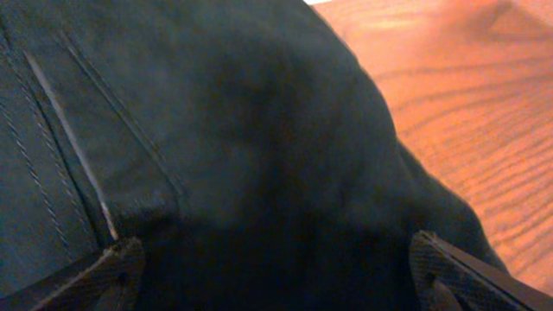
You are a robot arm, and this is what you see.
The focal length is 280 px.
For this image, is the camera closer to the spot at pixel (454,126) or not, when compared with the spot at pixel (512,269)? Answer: no
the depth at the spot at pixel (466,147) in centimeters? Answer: 17.4
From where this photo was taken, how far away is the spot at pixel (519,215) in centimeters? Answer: 15.1
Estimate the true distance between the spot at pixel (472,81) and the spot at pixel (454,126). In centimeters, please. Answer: 5.2
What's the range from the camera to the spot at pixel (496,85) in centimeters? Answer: 20.5
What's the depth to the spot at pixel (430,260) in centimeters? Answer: 8.4
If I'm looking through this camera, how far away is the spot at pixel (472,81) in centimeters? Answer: 20.7
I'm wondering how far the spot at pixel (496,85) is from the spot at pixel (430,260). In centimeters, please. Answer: 18.8
